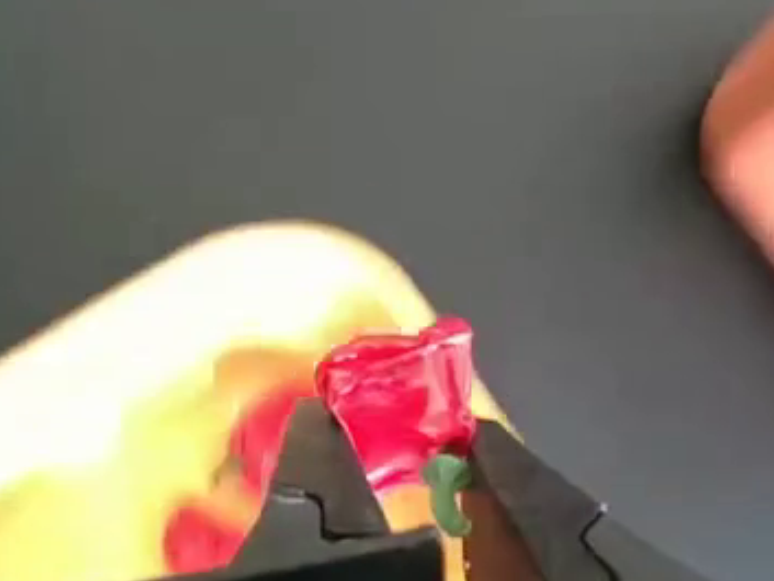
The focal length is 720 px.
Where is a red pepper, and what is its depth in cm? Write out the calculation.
Position in the image: (393, 380)
Endpoints: (389, 337), (420, 476)
Size in pixels = sqrt((420 - 389)^2 + (476 - 337)^2) = 142 px
Actual size ≈ 2.1 cm
Depth = focal length * actual size / size in pixels = 720 * 2.1 / 142 = 10.6 cm
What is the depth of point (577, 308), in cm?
26.0
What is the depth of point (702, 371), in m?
0.265
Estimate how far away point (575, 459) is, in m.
0.251
